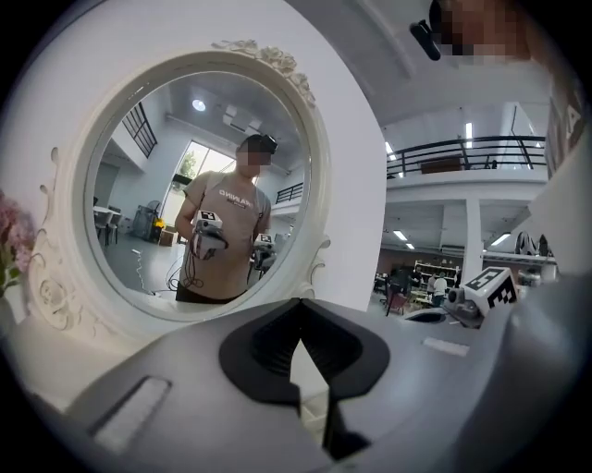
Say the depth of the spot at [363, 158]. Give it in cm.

54.1

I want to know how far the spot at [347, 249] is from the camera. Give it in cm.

48.9

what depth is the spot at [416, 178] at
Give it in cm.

187.6

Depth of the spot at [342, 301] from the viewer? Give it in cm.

51.0

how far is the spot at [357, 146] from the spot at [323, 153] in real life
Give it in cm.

29.7

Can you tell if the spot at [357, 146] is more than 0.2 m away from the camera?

Yep.

